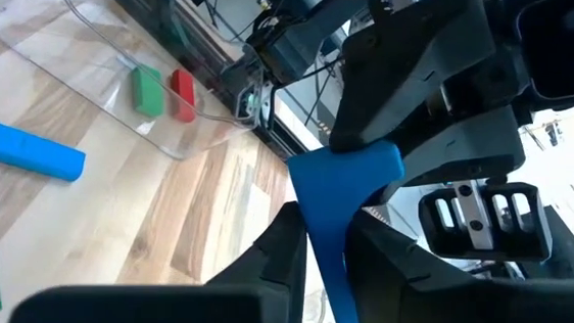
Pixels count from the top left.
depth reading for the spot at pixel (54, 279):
0.248 m
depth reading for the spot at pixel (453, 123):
0.125 m
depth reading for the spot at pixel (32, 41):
0.318 m
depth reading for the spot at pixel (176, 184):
0.386 m
